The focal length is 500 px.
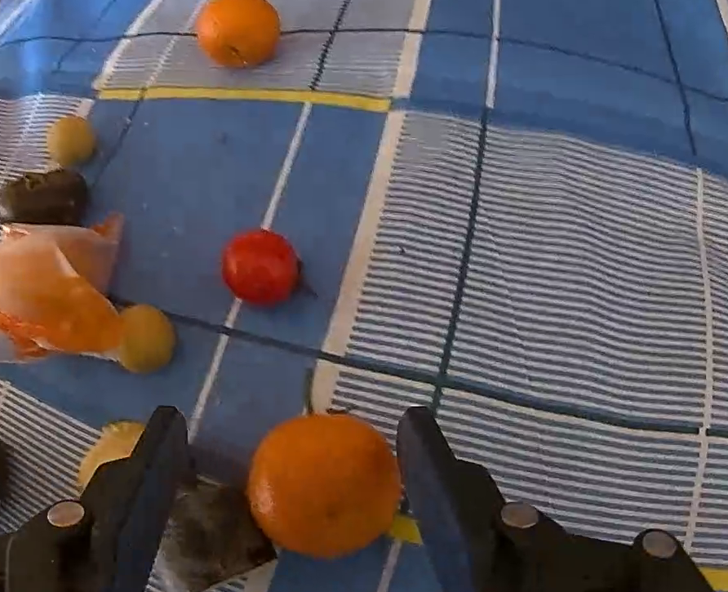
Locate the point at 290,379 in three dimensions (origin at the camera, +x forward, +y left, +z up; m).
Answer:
(0.167, 0.025, -0.028)

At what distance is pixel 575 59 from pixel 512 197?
0.086 m

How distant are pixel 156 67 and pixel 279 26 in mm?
76

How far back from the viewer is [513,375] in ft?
0.515

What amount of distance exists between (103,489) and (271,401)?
8.9 cm

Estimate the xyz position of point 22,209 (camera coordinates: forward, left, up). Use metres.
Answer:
(0.175, 0.144, 0.037)

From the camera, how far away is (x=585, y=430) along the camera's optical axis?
146 millimetres

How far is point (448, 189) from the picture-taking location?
0.604ft

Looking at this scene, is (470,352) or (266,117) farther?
(266,117)

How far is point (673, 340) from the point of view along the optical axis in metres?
0.152

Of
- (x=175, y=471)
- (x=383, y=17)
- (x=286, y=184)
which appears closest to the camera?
(x=175, y=471)

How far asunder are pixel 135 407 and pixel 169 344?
1.14 inches

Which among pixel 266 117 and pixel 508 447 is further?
pixel 266 117

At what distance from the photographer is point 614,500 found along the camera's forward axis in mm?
135

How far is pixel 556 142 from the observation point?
185mm

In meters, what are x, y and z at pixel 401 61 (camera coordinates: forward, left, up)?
(0.210, -0.019, 0.106)

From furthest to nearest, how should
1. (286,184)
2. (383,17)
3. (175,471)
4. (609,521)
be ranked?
(383,17) > (286,184) > (609,521) > (175,471)

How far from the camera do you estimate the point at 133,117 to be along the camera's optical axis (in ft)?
0.734

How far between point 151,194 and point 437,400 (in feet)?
0.484

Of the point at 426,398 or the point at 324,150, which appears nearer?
the point at 426,398

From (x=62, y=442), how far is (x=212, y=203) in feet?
0.380

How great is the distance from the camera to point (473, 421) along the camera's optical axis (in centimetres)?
15.3

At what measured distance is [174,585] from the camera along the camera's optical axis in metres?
0.113
